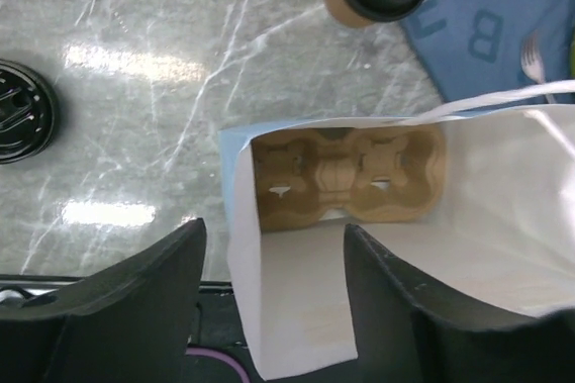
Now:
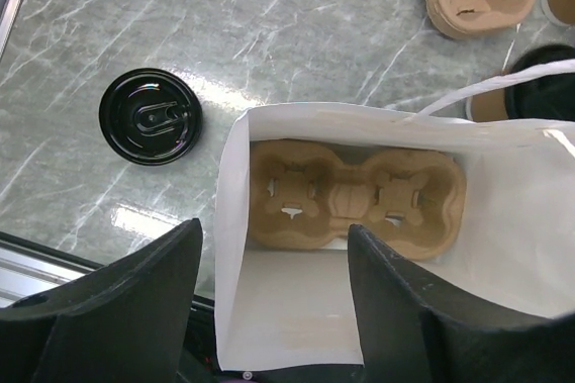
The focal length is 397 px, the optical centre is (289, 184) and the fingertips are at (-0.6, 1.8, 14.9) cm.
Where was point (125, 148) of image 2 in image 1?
out of view
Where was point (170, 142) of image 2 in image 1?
[29, 133]
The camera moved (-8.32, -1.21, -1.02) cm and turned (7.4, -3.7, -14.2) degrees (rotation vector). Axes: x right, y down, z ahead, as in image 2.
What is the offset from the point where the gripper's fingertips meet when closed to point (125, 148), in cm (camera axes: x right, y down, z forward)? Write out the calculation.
Same point in image 1: out of view, so can't triangulate
Estimated depth ≈ 36.3 cm
Right of the camera ≈ -15.1 cm
Down from the camera ≈ -3.4 cm
From the fingertips = (right, down, depth) − fingertips = (-15.1, -3.4, 36.3) − (-0.6, 1.8, 14.9) = (-14.5, -5.2, 21.4) cm
Between the fingers? no
